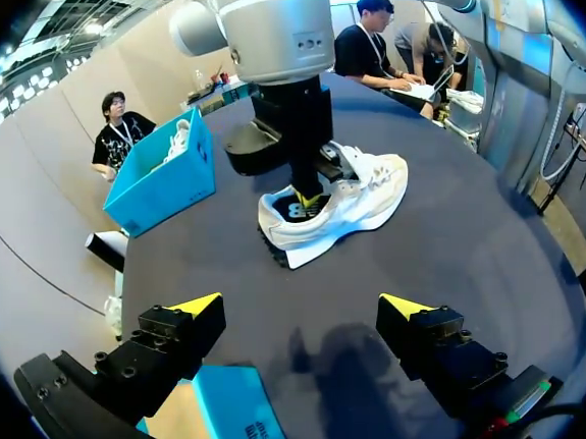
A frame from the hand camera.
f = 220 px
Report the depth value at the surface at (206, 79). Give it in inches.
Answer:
Roughly 72.9 in.
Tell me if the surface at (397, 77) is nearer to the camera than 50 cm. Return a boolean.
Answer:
False
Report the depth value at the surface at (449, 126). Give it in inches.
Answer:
51.0 in.
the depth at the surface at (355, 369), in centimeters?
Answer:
22.9 cm or so.
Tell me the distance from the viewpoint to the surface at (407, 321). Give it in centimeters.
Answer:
Depth: 7.2 cm.
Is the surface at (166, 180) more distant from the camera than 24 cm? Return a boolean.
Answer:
True
